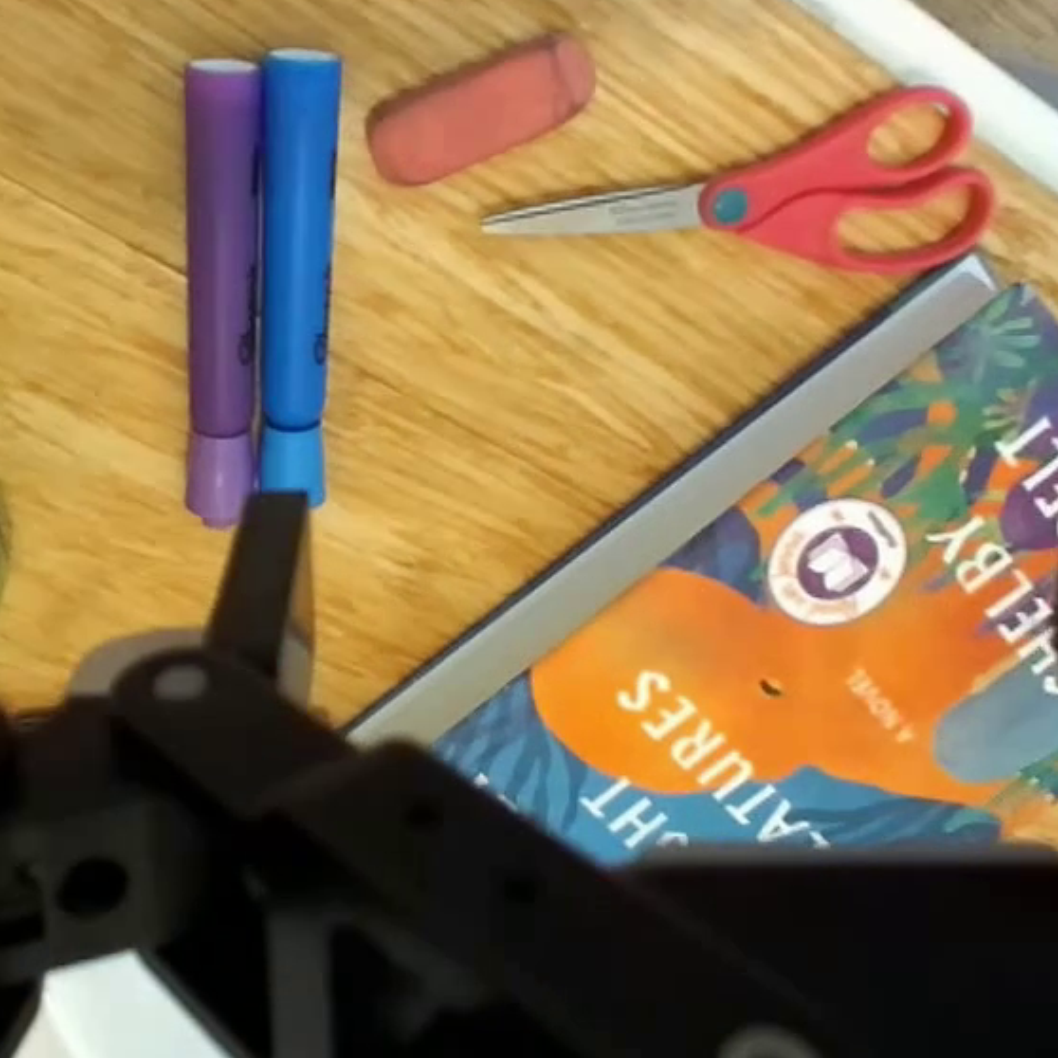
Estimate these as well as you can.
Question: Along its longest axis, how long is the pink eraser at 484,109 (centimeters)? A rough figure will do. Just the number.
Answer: 6

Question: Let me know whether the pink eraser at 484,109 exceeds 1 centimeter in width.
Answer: yes

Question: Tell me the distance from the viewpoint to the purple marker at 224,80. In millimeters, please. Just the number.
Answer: 317

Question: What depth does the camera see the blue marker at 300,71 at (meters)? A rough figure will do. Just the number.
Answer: 0.32

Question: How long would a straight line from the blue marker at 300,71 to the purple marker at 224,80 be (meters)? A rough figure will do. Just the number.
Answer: 0.02

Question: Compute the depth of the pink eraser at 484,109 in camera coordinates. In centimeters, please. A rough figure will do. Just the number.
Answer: 33

